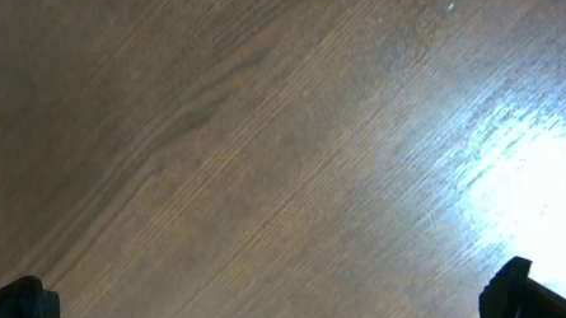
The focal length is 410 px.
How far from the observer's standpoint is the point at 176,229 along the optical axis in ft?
0.871

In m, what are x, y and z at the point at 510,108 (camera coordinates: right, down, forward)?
(0.143, -0.032, 0.272)

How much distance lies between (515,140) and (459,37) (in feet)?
0.247

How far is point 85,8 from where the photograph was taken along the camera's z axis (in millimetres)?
244

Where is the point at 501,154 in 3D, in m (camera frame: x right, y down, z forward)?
(0.139, -0.003, 0.276)

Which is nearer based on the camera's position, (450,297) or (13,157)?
(13,157)

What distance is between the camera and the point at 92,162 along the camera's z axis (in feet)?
0.838

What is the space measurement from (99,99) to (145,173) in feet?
0.179

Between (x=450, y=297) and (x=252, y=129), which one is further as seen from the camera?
(x=450, y=297)

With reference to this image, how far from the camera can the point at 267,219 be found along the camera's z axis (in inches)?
10.60

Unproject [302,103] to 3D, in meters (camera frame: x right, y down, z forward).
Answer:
(0.011, -0.035, 0.261)

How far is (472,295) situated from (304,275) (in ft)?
0.373

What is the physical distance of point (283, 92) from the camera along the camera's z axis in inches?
10.21

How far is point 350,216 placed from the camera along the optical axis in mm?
273

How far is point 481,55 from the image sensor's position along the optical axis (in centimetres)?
26.6

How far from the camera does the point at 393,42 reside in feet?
0.856

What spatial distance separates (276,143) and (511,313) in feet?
0.617

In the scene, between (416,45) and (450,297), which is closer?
(416,45)

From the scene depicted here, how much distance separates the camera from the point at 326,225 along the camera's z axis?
0.895 feet

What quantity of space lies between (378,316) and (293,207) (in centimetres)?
9.5

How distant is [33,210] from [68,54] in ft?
0.341
